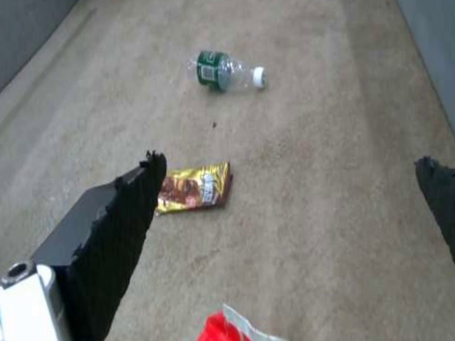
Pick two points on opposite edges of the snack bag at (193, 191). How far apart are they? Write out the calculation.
True size ≈ 7.1 cm
Opposite edges: (191, 168), (195, 208)
Size in the image = √((195 - 191)² + (208 - 168)²) = 40 px
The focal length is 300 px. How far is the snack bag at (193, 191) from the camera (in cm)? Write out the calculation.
Distance = focal length · true size / size in the image = 300 · 7.1 / 40 = 53.2 cm
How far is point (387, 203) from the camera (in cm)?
42.2
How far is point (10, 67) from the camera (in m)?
1.019
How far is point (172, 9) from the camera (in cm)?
103.4
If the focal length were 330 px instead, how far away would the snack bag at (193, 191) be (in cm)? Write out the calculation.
Distance = focal length · true size / size in the image = 330 · 7.1 / 40 = 58.6 cm
